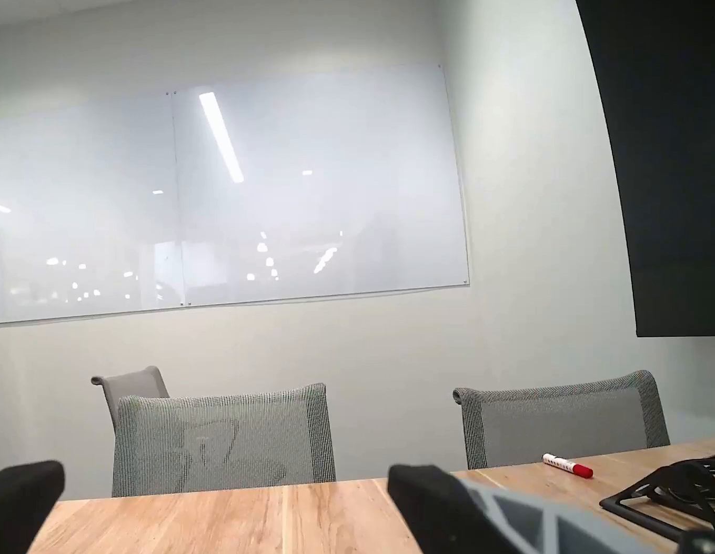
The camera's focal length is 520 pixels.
Please tell me the depth of the point at [72, 325] as seen from the camera.
Approximately 2.56 m

Along the viewing direction, how far away is the point at [80, 116]?
Approximately 2.71 m

What's the camera's distance to the point at [95, 148]?
Approximately 2.70 m

distance camera the point at [433, 331]
Approximately 2.80 m

Is the point at [6, 154] nearer than 1 m to the camera or not? Return a boolean.
False

Is the point at [57, 358] at less than 6 m from the camera? Return a boolean.
True

Is the point at [420, 278] out past 4 m from the camera? Return a boolean.
False

